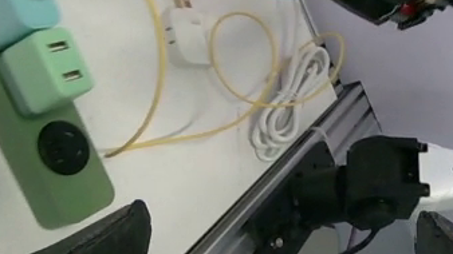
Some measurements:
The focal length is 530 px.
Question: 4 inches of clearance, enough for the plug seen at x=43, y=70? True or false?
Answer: true

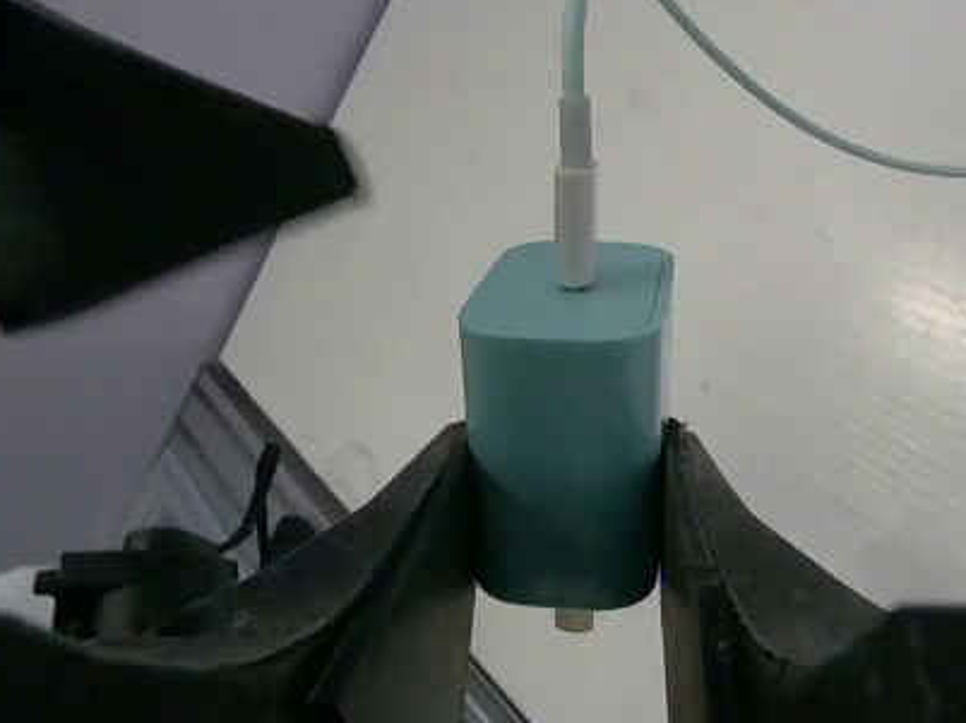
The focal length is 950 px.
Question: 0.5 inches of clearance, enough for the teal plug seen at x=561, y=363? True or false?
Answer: false

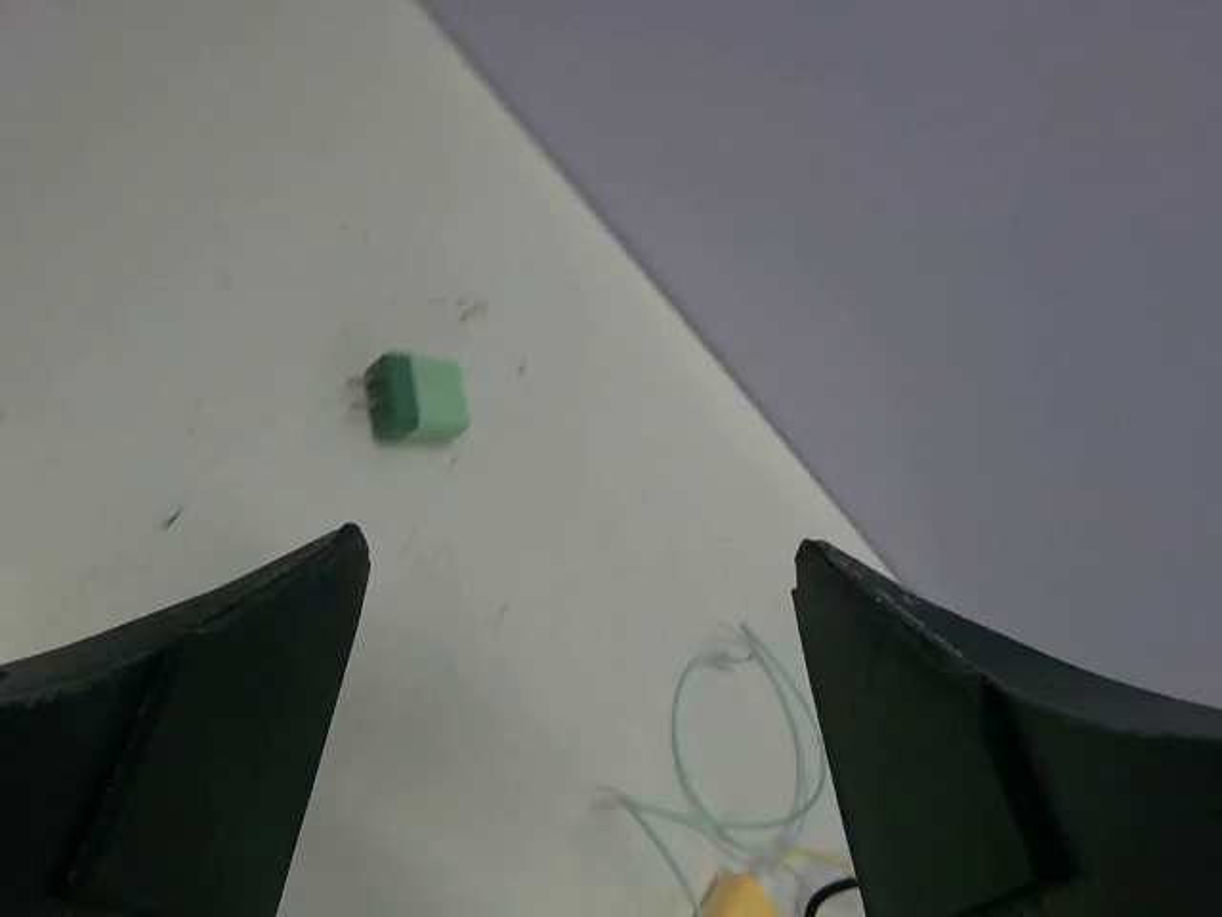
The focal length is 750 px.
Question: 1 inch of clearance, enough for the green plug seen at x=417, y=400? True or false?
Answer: false

